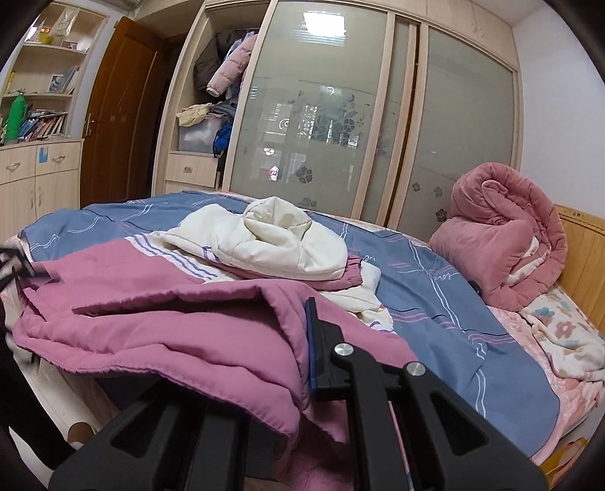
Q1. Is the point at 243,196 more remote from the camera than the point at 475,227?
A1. Yes

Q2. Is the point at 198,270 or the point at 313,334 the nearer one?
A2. The point at 313,334

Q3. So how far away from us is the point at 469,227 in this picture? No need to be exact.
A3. 734 mm

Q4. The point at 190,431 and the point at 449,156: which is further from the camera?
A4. The point at 449,156

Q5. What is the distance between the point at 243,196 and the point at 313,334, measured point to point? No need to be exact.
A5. 1261 mm

